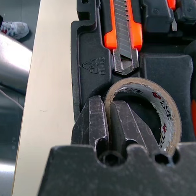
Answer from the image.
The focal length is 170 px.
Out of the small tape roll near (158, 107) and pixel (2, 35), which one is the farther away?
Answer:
Pixel (2, 35).
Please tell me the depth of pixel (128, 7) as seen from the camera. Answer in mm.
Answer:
Around 130 mm.
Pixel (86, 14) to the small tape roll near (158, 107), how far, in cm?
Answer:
Around 8.4 cm.
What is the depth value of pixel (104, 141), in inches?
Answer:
Around 2.5 in.
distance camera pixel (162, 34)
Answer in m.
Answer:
Around 0.132 m.
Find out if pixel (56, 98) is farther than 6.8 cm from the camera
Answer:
Yes.
